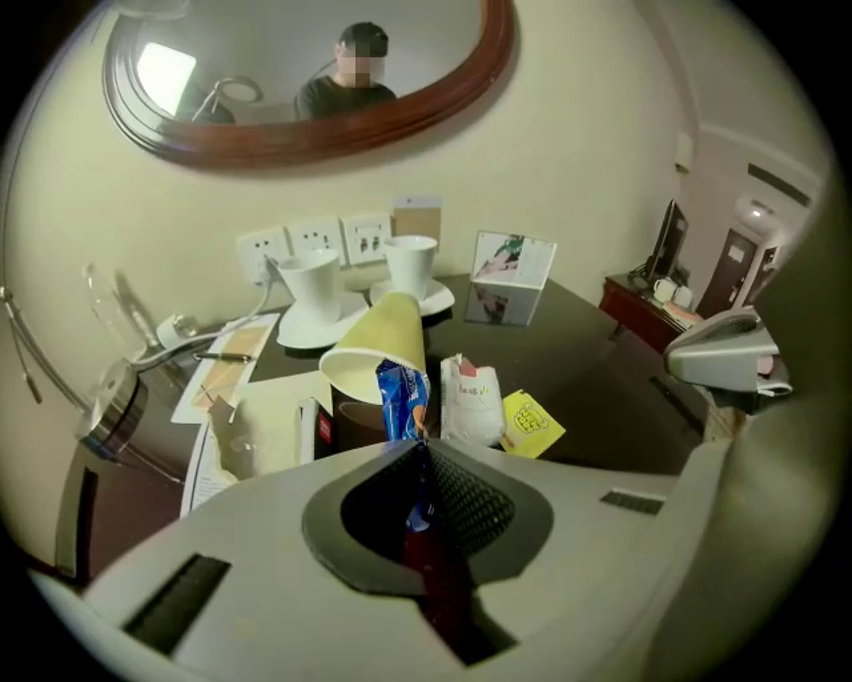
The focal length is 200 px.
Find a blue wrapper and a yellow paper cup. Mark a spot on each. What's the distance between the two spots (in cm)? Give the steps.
Blue wrapper: pixel (402, 398), depth ≈ 12.9 cm
Yellow paper cup: pixel (380, 350), depth ≈ 15.8 cm
Difference across the image ≈ 3.6 cm
Depth difference = 15.8 - 12.9 = 2.9 cm
Distance = √(difference across the image² + depth difference²) = √(3.6² + 2.9²) = 4.6 cm
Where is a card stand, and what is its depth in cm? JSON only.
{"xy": [509, 279], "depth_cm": 41.9}
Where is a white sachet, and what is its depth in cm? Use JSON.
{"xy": [469, 401], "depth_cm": 18.8}
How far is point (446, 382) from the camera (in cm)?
19.1
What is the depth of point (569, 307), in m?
0.362
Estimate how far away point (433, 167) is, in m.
0.313
